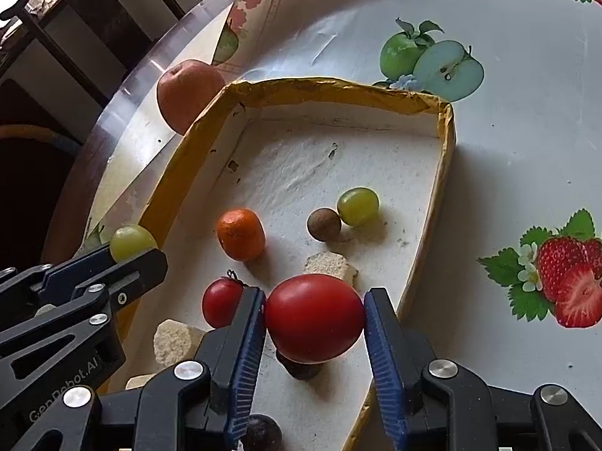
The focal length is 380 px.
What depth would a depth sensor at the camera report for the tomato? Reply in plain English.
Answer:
The distance from the camera to the tomato is 11.0 cm.
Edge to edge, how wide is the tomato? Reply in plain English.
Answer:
The physical width of the tomato comes out to 3.1 cm.
